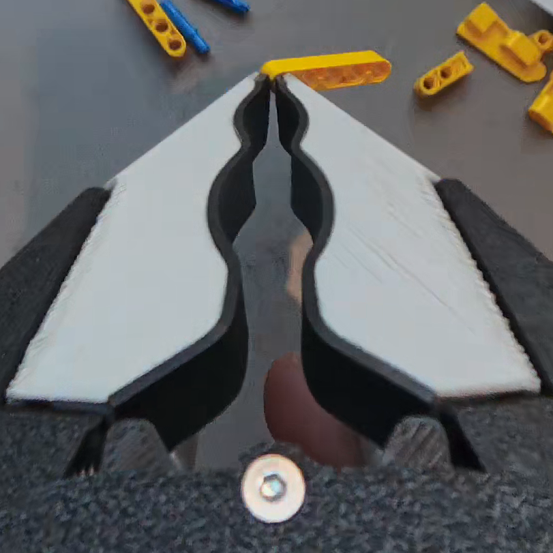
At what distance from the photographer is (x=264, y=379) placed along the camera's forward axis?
21.1 cm

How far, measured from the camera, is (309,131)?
0.354ft

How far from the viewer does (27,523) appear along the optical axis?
0.185 ft

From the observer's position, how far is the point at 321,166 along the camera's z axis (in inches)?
3.91

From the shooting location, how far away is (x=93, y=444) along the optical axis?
66 mm

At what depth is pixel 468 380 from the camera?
71 millimetres

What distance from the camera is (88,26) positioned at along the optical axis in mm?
182
